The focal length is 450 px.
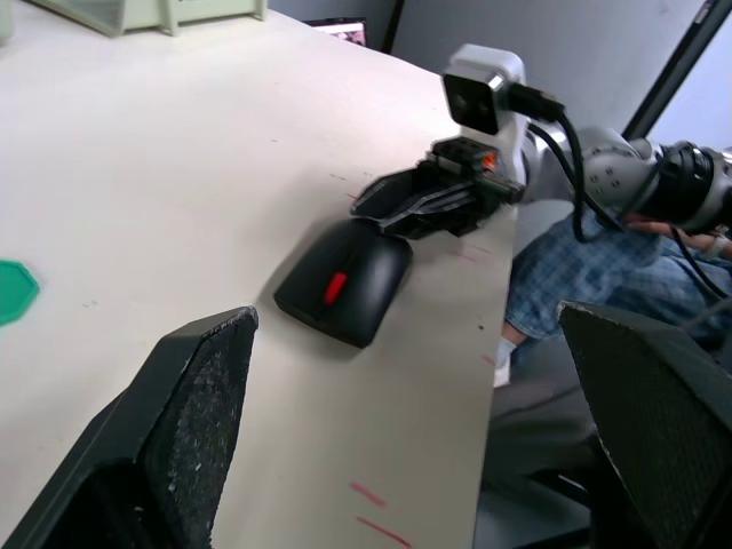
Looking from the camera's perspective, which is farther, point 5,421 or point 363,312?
point 363,312

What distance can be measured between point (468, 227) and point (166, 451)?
10.74 inches

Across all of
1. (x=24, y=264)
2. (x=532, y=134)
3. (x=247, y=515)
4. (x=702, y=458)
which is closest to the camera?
(x=702, y=458)

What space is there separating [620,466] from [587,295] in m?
0.86

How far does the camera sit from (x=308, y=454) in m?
0.19

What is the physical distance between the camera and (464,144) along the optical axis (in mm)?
314

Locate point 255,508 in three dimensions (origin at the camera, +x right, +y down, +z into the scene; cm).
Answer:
(-4.2, 8.4, 16.6)

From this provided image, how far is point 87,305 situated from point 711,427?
238 millimetres

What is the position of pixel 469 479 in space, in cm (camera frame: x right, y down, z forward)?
(4.5, 8.7, 19.8)

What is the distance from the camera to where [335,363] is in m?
0.23

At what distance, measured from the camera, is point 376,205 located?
0.30 metres

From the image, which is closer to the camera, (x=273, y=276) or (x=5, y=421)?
(x=5, y=421)

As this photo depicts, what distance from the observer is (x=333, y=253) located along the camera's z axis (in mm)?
256

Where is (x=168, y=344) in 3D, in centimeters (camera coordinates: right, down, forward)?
(-3.3, 1.0, 7.3)

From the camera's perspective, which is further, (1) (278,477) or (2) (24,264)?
(2) (24,264)

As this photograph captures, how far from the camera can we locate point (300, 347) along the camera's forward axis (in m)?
0.23

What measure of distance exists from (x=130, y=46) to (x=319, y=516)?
521 millimetres

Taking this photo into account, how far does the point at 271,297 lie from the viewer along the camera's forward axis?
25.3 cm

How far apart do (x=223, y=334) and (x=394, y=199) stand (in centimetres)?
23.7

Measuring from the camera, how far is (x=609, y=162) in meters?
0.34

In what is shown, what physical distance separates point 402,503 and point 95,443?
5.96 inches

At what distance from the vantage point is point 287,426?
195mm

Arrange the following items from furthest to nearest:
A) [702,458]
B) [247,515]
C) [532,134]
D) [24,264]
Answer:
[532,134]
[24,264]
[247,515]
[702,458]
